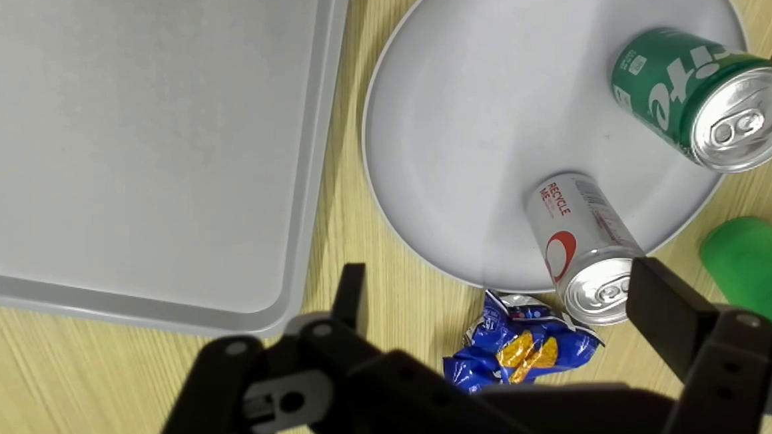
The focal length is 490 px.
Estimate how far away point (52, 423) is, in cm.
50.7
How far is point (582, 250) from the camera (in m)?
0.290
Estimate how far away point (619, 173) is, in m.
0.366
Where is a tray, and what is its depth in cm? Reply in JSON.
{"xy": [158, 91], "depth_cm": 33.0}
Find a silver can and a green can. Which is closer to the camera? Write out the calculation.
Silver can: at (587, 244), depth ≈ 29.1 cm
Green can: at (714, 98), depth ≈ 23.2 cm
Comparison: 23.2 < 29.1
Closer: green can
